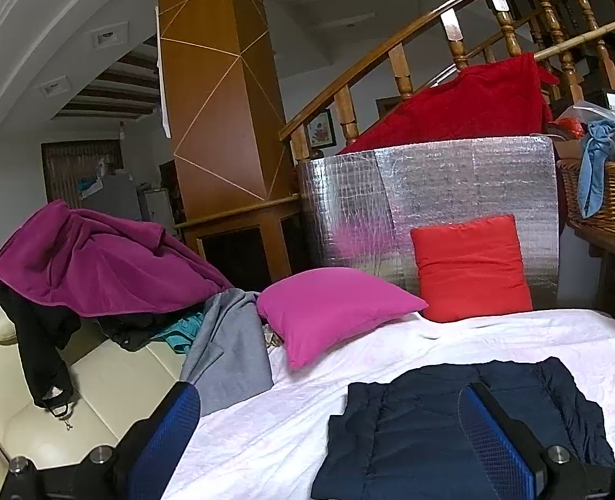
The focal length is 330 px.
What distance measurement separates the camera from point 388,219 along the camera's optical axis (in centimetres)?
119.9

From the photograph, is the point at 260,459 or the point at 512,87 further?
the point at 512,87

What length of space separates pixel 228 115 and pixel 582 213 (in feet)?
3.772

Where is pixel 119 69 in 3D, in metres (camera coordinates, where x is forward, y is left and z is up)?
(2.793, 2.063, 2.036)

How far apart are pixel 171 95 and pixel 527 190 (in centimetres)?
138.8

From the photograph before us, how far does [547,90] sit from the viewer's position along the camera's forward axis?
5.549ft

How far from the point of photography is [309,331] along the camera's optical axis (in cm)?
73.6

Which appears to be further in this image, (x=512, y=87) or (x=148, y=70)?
(x=148, y=70)

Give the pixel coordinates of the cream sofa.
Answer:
[31, 408]

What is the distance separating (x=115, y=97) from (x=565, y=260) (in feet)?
14.691

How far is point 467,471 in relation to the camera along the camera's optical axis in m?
0.369

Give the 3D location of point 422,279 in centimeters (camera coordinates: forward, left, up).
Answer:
(106.5, -38.9, -9.3)

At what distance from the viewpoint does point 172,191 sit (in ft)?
13.994

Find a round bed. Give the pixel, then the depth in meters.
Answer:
[273,467], 0.495 meters

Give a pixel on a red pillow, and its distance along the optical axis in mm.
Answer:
(470,266), 979 mm

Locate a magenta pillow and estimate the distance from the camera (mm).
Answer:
[333,309], 775 mm

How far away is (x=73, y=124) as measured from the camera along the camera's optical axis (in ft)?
10.585

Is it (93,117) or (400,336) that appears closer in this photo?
(400,336)

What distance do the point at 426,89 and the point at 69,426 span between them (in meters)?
1.437

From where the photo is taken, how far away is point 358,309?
77.3cm

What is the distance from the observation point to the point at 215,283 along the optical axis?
960 mm

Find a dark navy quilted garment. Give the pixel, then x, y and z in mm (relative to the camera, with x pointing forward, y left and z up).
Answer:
(440, 435), at (434, -211, -291)
